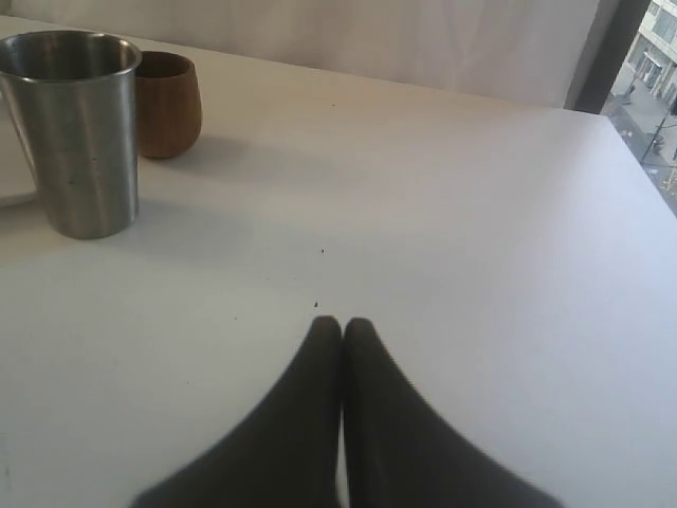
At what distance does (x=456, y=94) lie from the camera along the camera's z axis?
687 mm

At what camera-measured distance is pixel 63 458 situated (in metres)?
0.237

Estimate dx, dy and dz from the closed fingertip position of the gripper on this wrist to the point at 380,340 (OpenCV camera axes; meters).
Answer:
(0.025, 0.031, 0.195)

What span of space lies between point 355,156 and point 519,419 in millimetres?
297

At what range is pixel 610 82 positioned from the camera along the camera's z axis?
72.5 cm

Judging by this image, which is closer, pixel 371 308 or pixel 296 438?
pixel 296 438

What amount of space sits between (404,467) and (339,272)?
302 millimetres

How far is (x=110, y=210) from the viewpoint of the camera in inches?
13.94

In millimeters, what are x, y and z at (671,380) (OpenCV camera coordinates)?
(205, 91, 323)

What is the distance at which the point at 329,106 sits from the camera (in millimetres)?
603

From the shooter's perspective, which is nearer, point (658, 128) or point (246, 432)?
point (246, 432)

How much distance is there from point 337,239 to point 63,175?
0.617 ft

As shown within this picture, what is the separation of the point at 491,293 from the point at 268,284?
15.6 cm

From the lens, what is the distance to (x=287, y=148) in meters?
0.504

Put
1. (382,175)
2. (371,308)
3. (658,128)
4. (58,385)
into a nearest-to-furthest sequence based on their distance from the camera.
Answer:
(58,385)
(371,308)
(382,175)
(658,128)

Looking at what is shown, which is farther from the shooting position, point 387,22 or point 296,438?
point 387,22

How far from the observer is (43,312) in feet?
0.994

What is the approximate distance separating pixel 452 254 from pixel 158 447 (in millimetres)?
245

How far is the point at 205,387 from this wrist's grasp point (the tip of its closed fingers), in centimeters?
17.8

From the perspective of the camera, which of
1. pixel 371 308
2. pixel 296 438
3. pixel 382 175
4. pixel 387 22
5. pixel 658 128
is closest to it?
pixel 296 438

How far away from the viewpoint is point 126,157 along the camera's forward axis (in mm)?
343

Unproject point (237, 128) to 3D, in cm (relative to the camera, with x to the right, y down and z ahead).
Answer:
(-10.0, -10.5, 52.6)

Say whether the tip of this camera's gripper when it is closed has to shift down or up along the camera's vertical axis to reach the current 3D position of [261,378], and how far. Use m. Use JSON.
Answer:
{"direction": "down", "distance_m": 0.046}

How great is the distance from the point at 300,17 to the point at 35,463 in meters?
0.584

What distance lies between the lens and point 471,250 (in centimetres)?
40.8

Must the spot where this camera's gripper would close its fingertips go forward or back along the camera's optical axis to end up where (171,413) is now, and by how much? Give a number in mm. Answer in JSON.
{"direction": "forward", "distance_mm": 142}

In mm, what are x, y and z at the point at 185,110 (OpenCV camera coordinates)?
(-126, -101, 434)
